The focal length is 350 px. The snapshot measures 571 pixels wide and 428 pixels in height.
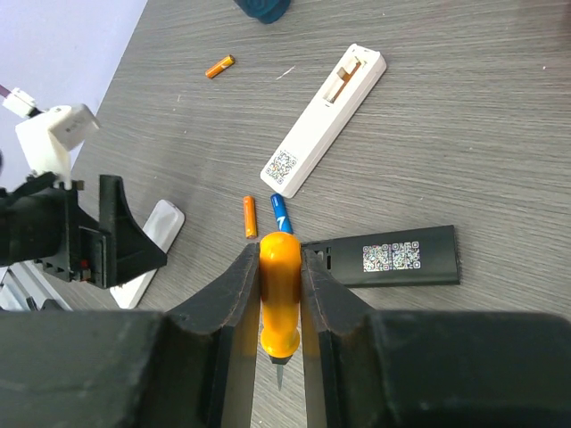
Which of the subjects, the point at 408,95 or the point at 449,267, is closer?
the point at 449,267

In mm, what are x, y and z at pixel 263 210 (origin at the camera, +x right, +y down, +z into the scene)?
(-23, -3, 342)

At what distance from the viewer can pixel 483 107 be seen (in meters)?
0.252

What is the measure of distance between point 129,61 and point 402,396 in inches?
28.32

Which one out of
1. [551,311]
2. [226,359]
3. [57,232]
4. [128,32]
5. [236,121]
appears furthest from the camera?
[128,32]

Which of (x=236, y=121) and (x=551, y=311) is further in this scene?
(x=236, y=121)

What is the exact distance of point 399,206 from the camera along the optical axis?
26.7 centimetres

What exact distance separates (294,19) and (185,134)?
0.638 ft

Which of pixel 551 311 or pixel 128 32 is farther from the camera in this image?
pixel 128 32

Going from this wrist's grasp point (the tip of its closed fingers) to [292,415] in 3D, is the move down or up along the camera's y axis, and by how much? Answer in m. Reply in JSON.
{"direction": "down", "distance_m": 0.137}

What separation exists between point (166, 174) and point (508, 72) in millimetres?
380

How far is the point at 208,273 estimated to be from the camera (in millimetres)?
359

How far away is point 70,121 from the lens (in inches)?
11.55

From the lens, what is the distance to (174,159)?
0.452 m

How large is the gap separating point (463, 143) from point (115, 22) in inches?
27.42

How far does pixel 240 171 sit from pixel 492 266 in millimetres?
251

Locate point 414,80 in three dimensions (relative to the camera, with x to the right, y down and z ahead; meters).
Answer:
(0.106, -0.111, 0.290)

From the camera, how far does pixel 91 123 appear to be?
30.8cm

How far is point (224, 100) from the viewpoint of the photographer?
429 millimetres

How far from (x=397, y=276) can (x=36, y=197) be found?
0.973 ft

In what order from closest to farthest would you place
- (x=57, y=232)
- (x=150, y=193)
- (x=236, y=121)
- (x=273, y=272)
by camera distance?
1. (x=273, y=272)
2. (x=57, y=232)
3. (x=236, y=121)
4. (x=150, y=193)

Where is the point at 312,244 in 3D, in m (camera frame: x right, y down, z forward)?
(0.021, 0.026, 0.288)

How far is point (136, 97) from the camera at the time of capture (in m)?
0.564

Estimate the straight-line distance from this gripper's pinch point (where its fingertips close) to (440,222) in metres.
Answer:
0.148

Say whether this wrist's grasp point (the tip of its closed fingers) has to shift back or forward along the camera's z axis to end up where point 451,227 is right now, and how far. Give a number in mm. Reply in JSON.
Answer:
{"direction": "forward", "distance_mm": 79}

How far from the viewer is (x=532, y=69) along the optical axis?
24.1 centimetres

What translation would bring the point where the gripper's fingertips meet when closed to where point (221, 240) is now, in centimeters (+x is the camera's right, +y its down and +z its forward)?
(-6.5, 1.0, 21.3)
